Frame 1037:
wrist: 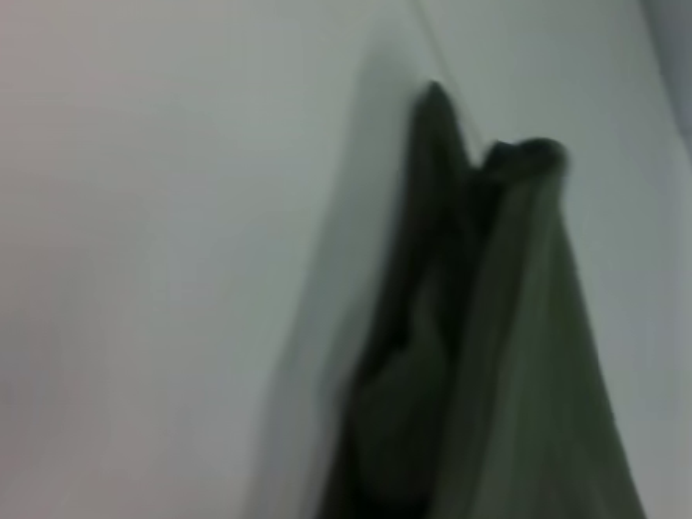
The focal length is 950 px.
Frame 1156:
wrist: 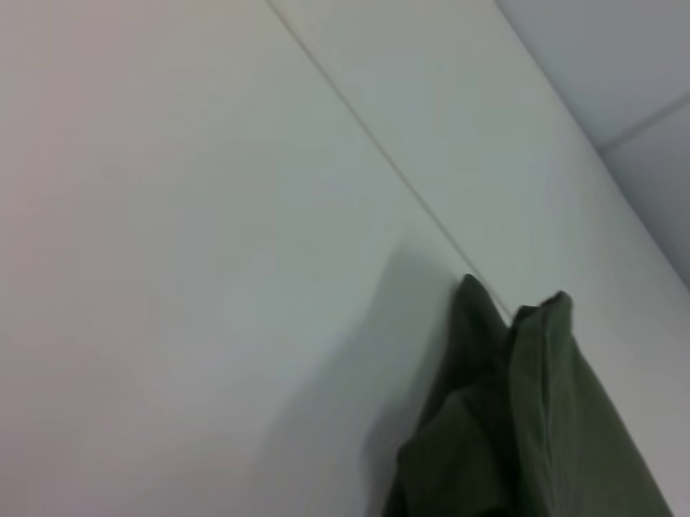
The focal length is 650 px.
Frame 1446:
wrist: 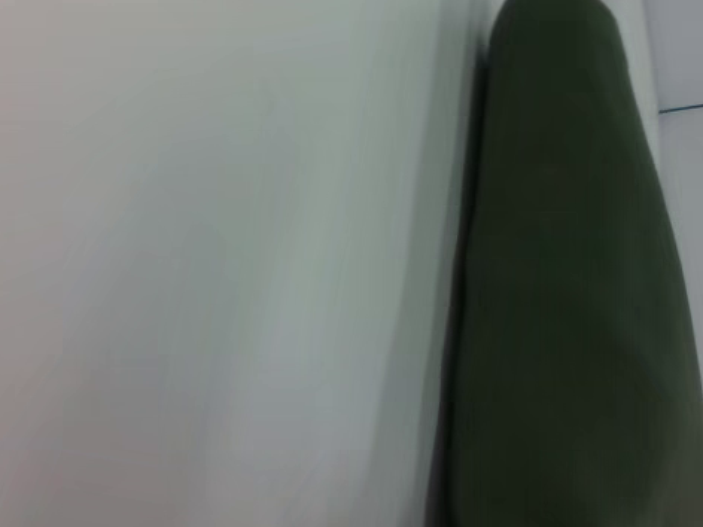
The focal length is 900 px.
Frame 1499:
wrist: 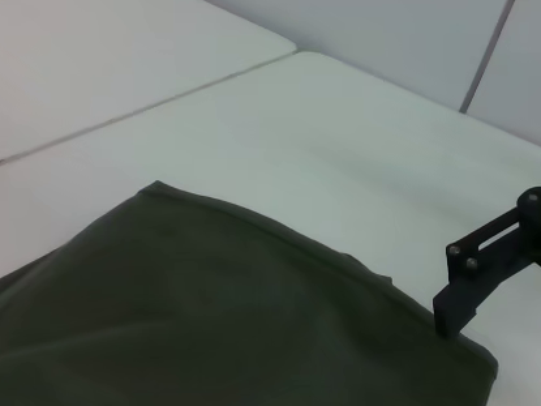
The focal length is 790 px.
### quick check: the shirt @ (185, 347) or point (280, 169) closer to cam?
the shirt @ (185, 347)

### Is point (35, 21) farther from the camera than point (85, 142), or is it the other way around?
point (35, 21)

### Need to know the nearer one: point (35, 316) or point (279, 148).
point (35, 316)

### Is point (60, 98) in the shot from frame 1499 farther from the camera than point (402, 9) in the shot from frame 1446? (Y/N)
Y

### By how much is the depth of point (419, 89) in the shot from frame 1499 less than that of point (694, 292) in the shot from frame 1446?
16.6 cm

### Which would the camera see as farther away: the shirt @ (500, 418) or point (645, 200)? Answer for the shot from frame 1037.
point (645, 200)

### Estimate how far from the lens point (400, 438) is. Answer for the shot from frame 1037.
23.5 cm

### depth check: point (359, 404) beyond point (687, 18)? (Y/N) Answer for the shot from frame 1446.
N

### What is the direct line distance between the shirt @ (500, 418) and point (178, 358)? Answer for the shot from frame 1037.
9.0 cm

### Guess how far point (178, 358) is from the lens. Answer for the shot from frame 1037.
19.0 cm

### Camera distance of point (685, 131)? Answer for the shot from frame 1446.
114.0 cm

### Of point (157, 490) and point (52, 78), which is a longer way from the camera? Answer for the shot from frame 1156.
point (52, 78)

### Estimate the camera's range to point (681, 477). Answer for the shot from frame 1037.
63.6 cm

